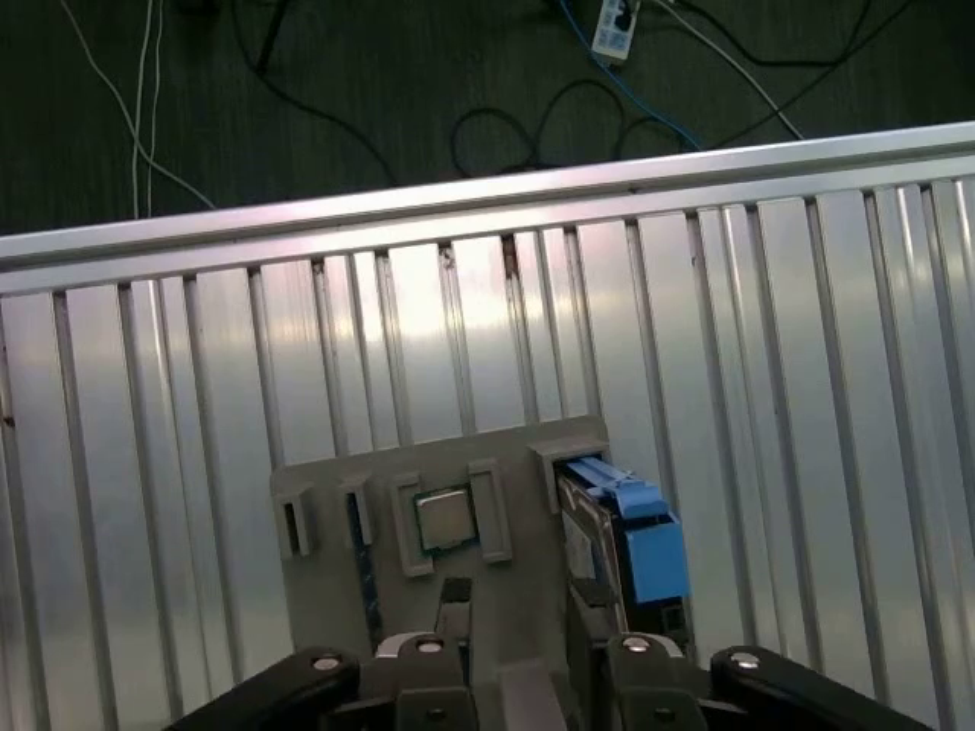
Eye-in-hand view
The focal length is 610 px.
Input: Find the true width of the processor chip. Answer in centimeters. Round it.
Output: Approximately 3 cm.
